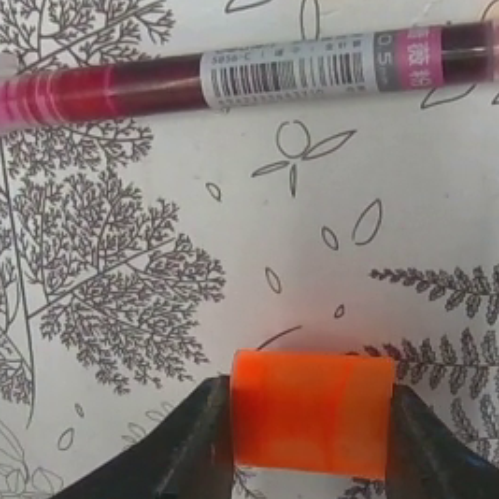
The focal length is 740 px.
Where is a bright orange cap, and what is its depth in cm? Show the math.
Position in the image: (307, 410)
Endpoints: (303, 470), (315, 354)
Size in pixels = √((315 − 303)² + (470 − 354)²) = 117 px
Physical size ≈ 2.4 cm
Depth = focal length × physical size ÷ size in pixels = 740 × 2.4 ÷ 117 = 15.2 cm
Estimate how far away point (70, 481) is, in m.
0.191
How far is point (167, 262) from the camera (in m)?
0.152
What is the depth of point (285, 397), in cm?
14.5
